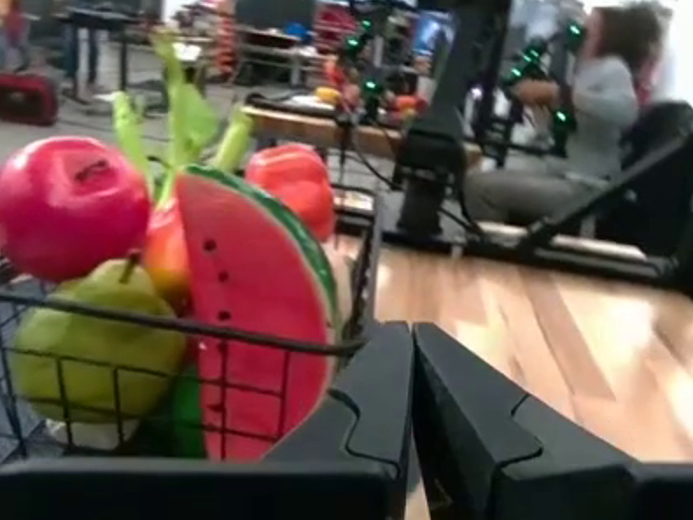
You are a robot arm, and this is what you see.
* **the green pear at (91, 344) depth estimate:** 276 millimeters
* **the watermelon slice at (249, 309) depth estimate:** 252 millimeters
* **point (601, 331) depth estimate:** 591 millimeters
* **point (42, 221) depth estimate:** 297 millimeters
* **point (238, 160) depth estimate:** 490 millimeters
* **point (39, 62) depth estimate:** 4997 millimeters
